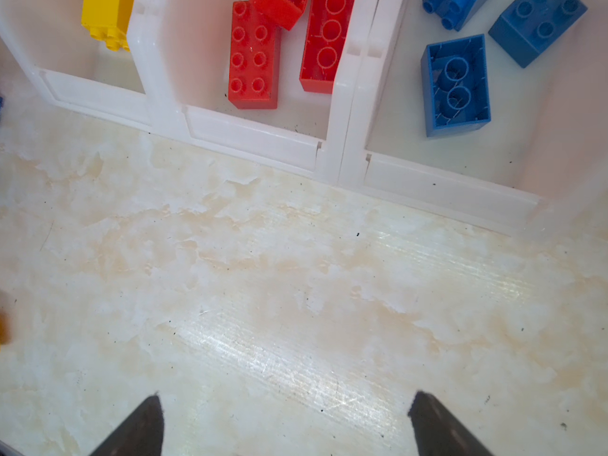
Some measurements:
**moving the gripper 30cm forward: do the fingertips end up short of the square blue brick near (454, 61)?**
Nope

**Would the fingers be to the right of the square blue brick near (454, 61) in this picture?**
Nope

